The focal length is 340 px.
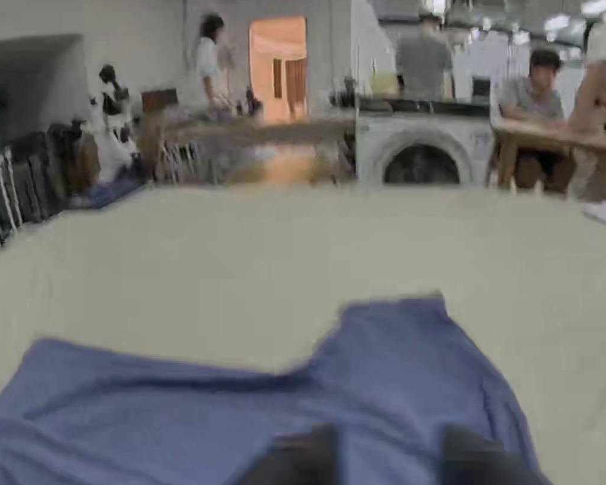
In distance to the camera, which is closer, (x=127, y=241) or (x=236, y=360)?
(x=236, y=360)

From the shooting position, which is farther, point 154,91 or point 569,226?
point 154,91

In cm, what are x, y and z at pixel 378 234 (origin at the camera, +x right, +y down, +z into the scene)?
(15.0, -1.8, 66.8)

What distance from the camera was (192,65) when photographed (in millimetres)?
5621

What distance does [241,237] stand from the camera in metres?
0.723

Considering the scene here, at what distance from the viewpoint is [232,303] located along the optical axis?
48.9 cm

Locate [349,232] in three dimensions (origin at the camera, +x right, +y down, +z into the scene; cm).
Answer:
(9.5, -2.1, 69.4)

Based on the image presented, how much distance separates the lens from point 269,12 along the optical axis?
5623mm

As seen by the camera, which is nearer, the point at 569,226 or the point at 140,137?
the point at 569,226

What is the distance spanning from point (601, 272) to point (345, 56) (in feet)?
20.438

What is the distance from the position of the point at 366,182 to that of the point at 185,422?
4.453 ft

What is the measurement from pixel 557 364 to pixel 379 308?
0.755 ft

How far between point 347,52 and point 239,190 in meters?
5.628

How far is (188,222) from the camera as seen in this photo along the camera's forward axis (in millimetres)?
850

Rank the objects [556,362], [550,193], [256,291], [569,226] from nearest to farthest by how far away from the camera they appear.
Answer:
[556,362] < [256,291] < [569,226] < [550,193]

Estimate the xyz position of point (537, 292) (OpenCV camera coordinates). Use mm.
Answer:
(348, 70, 418)

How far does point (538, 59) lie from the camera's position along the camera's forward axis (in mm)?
1607

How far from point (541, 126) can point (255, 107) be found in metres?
2.967

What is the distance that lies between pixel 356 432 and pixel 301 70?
21.993ft

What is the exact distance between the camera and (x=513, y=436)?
0.719 feet

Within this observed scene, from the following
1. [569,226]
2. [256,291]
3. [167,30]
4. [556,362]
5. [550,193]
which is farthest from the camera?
[167,30]

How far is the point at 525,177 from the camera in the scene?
1.809m

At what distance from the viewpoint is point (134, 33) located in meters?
4.611
